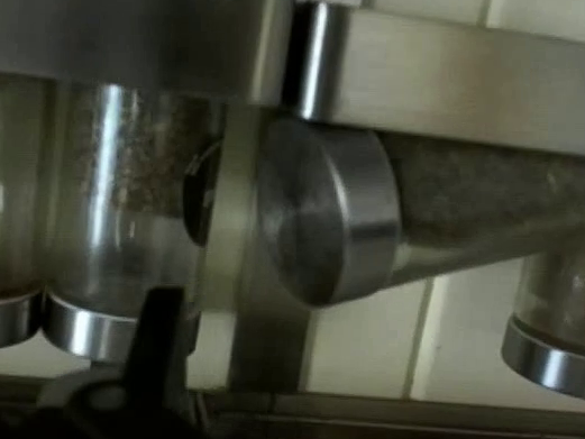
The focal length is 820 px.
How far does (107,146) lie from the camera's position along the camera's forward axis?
0.208m

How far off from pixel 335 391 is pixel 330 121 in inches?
5.31

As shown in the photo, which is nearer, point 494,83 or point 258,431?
point 494,83

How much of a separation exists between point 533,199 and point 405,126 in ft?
0.143

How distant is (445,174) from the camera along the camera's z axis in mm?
193

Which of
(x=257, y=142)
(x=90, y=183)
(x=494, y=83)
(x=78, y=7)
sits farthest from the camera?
(x=257, y=142)

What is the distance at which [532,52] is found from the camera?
0.180m

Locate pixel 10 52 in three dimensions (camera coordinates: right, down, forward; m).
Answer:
(-0.055, -0.033, 0.158)

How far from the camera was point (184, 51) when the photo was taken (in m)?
0.165

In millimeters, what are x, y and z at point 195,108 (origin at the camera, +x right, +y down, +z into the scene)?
(-25, -29, 211)

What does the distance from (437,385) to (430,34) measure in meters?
0.154

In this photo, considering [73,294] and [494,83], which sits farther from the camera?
[73,294]

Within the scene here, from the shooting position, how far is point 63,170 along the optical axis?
0.215 m

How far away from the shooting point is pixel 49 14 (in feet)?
0.519

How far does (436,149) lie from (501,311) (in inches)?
4.54

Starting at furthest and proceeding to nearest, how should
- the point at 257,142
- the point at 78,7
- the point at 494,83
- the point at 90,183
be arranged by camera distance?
the point at 257,142 > the point at 90,183 > the point at 494,83 > the point at 78,7

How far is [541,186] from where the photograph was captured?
0.200 m

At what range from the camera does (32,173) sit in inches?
8.50

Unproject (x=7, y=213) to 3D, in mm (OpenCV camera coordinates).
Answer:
(-75, -2, 213)

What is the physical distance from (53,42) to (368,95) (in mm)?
65

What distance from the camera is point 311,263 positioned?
0.625 feet

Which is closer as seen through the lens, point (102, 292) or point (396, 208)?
point (396, 208)

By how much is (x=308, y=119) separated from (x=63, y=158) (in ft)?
0.243
